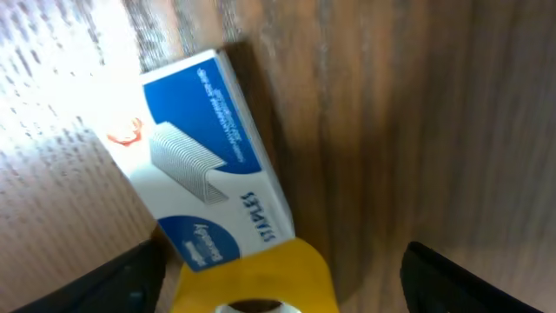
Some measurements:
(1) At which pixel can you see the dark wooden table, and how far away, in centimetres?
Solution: (417, 130), 8.0 centimeters
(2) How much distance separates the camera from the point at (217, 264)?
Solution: about 7.9 centimeters
